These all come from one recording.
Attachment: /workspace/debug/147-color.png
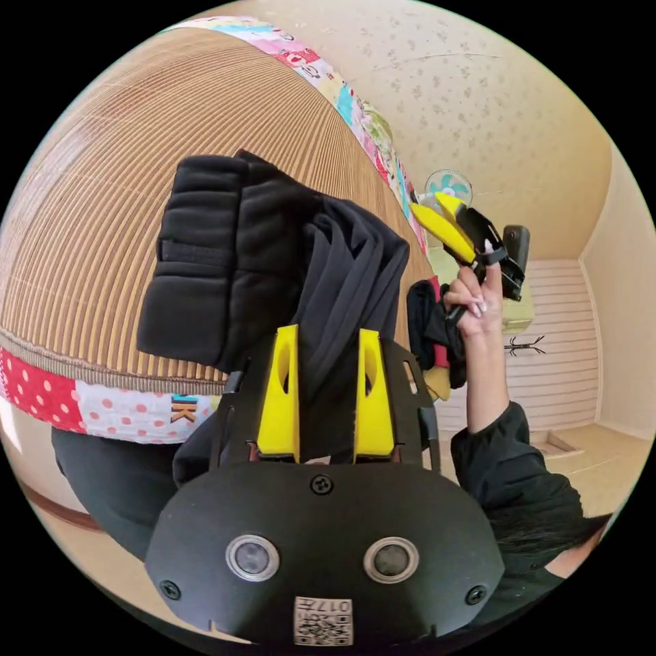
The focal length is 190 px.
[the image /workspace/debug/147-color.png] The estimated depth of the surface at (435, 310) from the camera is 64.2 cm.
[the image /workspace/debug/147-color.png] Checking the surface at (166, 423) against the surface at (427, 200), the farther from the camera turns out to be the surface at (427, 200).
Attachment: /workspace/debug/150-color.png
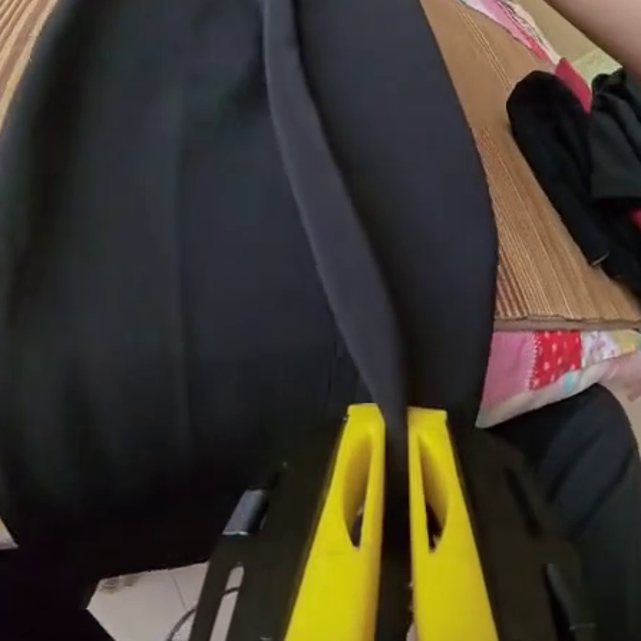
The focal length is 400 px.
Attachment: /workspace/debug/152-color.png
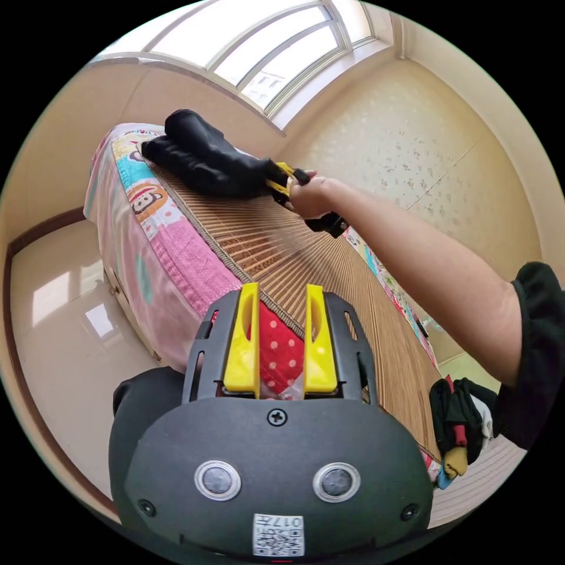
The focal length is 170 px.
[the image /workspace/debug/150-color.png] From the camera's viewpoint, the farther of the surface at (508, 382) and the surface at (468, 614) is the surface at (508, 382).
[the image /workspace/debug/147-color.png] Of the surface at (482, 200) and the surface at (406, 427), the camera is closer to the surface at (406, 427).
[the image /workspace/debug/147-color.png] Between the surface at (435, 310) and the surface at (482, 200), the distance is 146.7 cm.
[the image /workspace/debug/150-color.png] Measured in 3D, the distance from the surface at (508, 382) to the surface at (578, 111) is 44.1 cm.
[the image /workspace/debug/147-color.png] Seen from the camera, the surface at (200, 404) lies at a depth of 14.3 cm.
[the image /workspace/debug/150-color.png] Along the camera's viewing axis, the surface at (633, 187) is 45.0 cm out.
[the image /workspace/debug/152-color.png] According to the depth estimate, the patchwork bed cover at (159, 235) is 17.5 cm from the camera.
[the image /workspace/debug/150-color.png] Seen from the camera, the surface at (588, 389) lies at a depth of 41.3 cm.
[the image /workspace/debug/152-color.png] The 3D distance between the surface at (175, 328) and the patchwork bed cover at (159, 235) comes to 13.0 cm.
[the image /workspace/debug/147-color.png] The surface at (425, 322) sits 65.8 cm from the camera.
